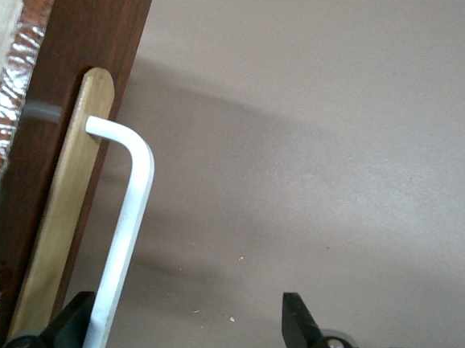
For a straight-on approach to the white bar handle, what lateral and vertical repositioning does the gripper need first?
left: 35 mm; up: 91 mm
